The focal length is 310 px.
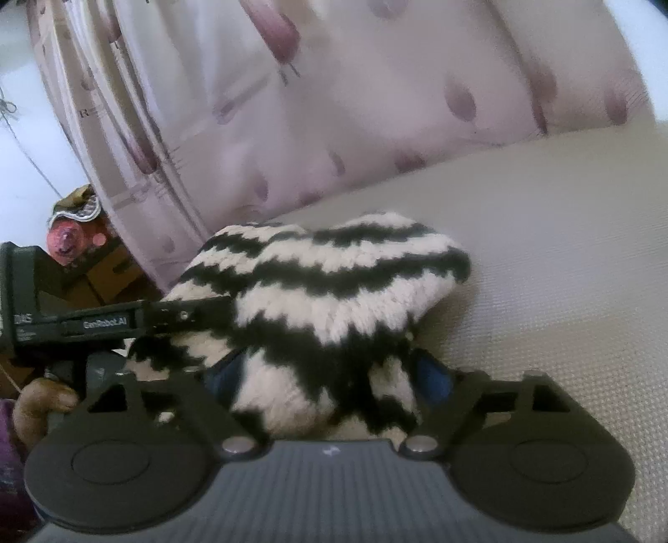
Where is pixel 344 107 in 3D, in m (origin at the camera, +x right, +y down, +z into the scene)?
(0.015, -0.326, 0.505)

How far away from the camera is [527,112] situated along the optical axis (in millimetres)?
403

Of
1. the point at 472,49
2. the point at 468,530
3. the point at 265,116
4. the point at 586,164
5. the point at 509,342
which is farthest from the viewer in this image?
the point at 265,116

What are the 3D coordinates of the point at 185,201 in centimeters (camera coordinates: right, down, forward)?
(-41.0, -22.7, 76.0)

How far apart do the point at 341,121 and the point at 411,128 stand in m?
0.130

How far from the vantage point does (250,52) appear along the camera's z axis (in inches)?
20.24

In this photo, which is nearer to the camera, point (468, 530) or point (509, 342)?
point (468, 530)

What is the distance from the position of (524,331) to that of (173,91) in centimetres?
84.3

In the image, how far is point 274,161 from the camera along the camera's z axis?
66.8cm

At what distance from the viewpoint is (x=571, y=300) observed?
0.137 meters

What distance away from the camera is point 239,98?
0.597m

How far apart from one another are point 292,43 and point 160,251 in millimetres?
840

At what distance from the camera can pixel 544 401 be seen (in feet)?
0.221

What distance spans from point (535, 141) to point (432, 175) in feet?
0.688

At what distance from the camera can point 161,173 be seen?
738 millimetres

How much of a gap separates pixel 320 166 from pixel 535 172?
0.437m

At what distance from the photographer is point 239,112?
62.1cm

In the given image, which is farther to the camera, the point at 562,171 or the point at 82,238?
the point at 82,238

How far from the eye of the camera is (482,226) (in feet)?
0.823

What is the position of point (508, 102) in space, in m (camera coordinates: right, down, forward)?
(0.297, -0.314, 0.410)

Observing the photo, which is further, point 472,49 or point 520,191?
point 472,49

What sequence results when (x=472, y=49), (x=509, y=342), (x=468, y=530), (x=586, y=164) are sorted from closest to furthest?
(x=468, y=530), (x=509, y=342), (x=586, y=164), (x=472, y=49)

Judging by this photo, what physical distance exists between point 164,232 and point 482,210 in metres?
0.950
